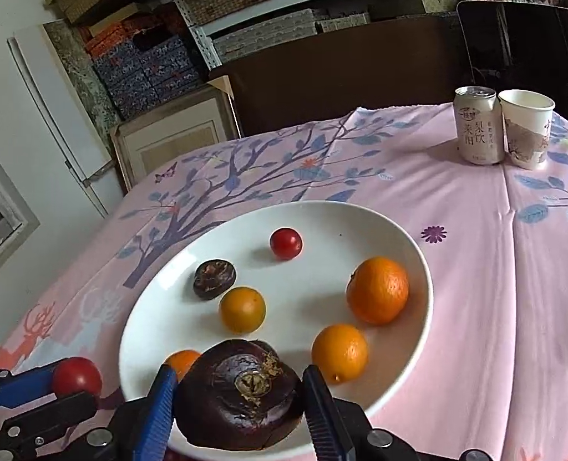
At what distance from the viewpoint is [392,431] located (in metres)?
0.17

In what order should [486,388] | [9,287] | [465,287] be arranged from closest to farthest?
[486,388] < [465,287] < [9,287]

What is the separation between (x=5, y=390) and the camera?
0.420ft

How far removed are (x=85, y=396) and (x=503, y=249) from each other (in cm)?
33.1

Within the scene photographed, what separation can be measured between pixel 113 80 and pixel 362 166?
58.36 inches

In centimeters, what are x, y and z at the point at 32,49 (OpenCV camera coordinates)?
(-105.9, -88.5, 106.3)

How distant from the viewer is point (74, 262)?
1.665ft

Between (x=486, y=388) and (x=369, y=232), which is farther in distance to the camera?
(x=369, y=232)

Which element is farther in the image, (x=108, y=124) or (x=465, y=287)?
(x=108, y=124)

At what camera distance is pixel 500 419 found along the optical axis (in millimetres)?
151

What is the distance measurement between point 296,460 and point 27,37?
175.5cm

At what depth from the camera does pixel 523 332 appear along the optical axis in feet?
0.63

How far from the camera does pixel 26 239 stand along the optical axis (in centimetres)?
109.9

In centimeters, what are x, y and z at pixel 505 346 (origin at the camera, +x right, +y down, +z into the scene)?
(15.6, 7.0, 19.0)

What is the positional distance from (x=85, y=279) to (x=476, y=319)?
49.5 centimetres

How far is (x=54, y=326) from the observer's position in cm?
37.6

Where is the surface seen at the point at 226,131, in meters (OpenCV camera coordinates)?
(-0.210, -0.388, 1.267)

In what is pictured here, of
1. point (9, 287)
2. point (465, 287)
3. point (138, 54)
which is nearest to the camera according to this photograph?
point (465, 287)

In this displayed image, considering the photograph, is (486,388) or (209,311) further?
(209,311)

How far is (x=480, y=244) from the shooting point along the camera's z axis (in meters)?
0.28

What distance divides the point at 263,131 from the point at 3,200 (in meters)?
1.12

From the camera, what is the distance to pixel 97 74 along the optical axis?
1405mm

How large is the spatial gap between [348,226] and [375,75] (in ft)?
3.09
